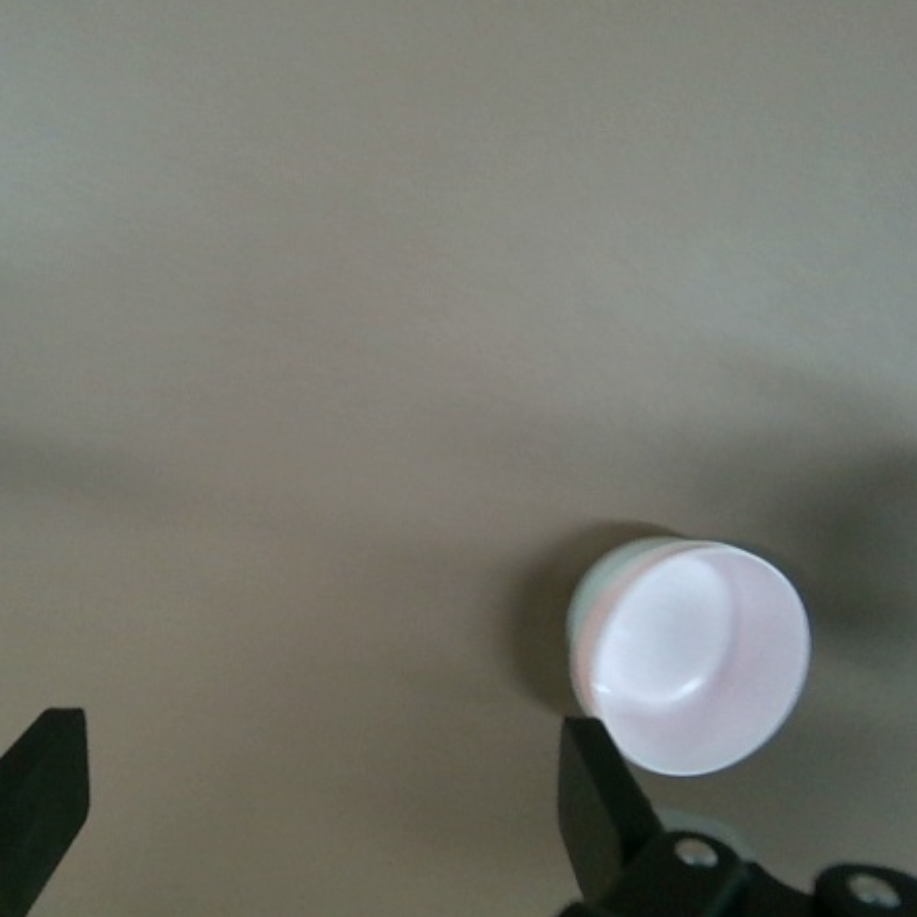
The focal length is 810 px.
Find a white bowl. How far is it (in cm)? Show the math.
Pixel: (688, 634)
Opposite edges: (572, 657), (808, 657)
Apparent size = 808 - 572 = 236 px
Actual size ~ 12.4 cm
Depth = focal length * actual size / apparent size = 810 * 12.4 / 236 = 42.6 cm
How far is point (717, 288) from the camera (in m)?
0.411
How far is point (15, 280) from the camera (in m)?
0.387
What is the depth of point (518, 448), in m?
0.419
